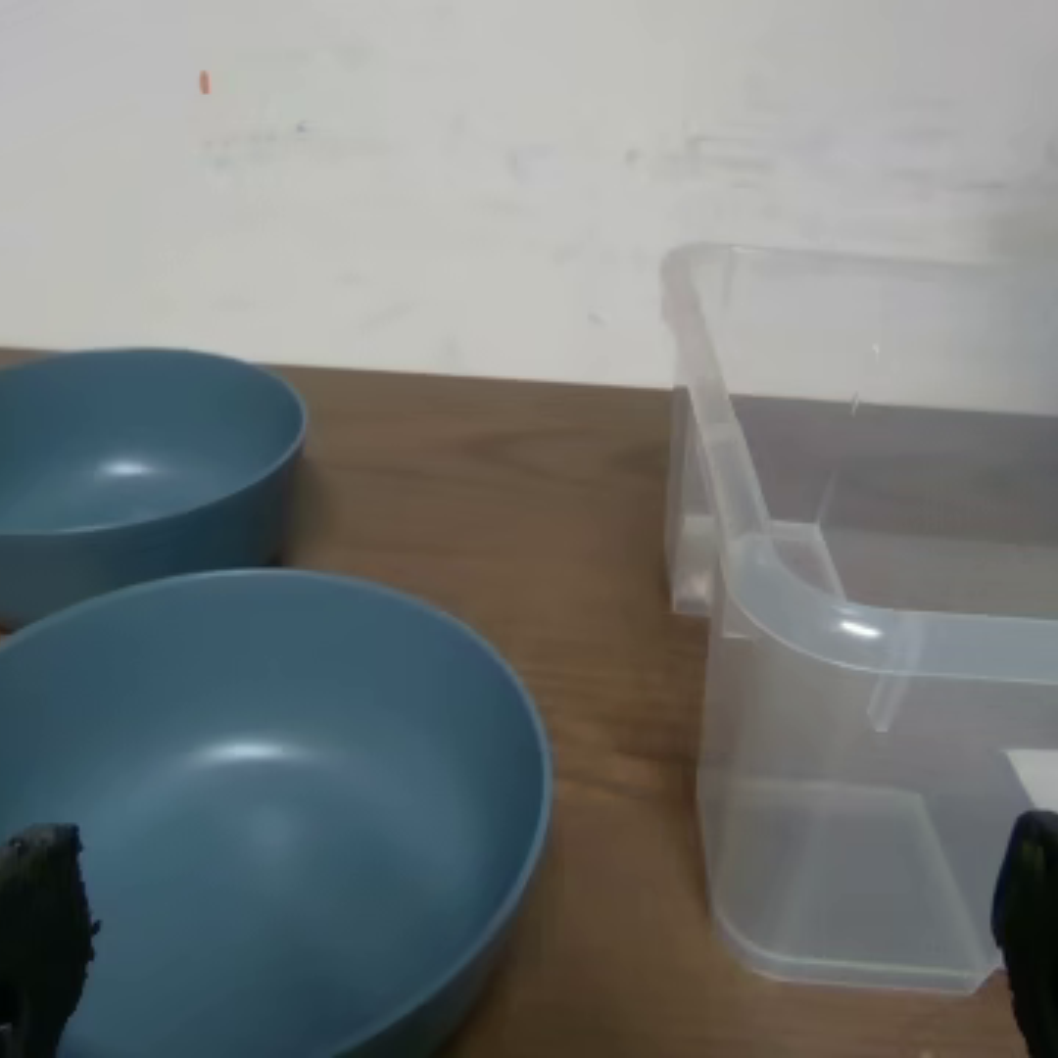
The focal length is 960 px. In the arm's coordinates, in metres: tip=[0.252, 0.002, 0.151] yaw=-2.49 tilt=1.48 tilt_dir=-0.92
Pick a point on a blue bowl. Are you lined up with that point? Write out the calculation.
Blue bowl: pixel (83, 474)
Going straight down, the gripper lands: below the picture
Gap right in the picture ≈ -0.203 m
Gap up in the picture ≈ 0.344 m
Picture right, in the arm's axes = (cos(yaw), sin(yaw)) = (cos(-2.49), sin(-2.49)) = (-0.795, -0.606)
Picture up, in the arm's axes = (-sin(yaw), cos(yaw)) = (0.606, -0.795)
Move = gap right × picture right + gap up × picture up = -0.203 × (-0.795, -0.606) + 0.344 × (0.606, -0.795) = (0.370, -0.150) m
Target = tip + move = (0.252, 0.002) + (0.370, -0.150) = (0.622, -0.148) m
Distance to move = √(0.370² + (-0.150)²) = 0.399 m
Lined up (within 0.02 m)? 0.399 ≥ 0.02, so no
